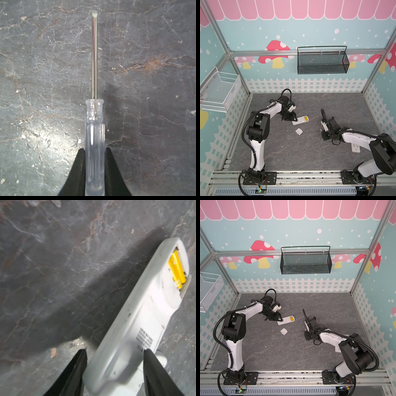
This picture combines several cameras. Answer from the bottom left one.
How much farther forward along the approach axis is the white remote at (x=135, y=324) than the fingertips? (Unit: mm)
5 millimetres
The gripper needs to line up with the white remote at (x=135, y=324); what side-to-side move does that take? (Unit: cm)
1.6 centimetres to the right
